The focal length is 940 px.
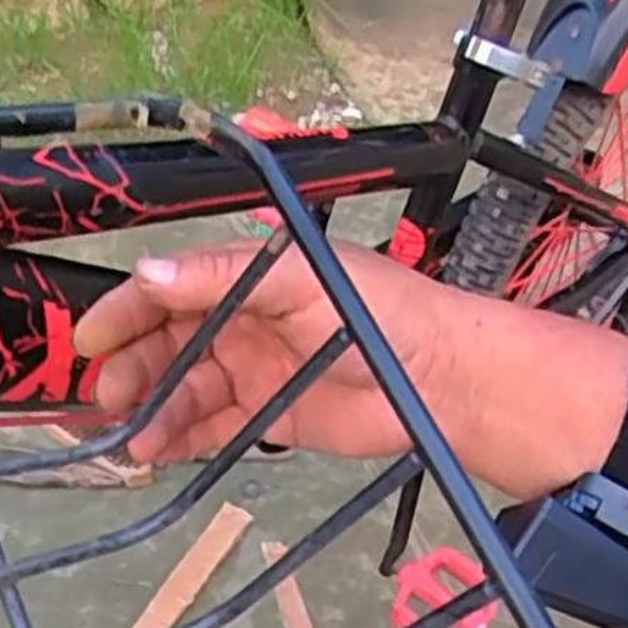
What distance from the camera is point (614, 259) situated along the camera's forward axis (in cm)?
88.2

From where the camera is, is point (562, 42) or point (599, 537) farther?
point (562, 42)

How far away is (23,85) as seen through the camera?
179.4 cm

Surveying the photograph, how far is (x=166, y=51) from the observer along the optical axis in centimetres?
180.3

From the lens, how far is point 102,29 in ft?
6.052

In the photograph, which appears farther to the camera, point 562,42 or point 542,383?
point 562,42

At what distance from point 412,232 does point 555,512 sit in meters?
0.364

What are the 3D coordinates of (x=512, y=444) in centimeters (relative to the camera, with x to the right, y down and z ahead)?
(7.4, 4.9, 35.1)

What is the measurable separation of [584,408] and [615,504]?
0.121 ft

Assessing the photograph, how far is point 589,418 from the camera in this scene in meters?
0.338

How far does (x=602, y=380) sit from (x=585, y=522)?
53 mm

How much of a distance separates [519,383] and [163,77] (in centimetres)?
155.5

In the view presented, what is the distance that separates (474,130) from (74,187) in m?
0.319

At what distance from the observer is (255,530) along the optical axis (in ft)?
3.093

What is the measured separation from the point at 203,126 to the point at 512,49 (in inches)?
13.94

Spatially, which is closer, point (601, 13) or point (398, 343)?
point (398, 343)

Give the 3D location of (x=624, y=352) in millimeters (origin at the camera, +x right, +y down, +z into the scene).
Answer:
(113, 15, 348)

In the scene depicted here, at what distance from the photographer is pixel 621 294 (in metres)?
0.927

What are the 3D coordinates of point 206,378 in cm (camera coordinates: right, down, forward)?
(-4.3, 2.6, 37.9)

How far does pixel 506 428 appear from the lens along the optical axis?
35.0cm

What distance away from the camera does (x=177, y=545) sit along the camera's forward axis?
96.3cm
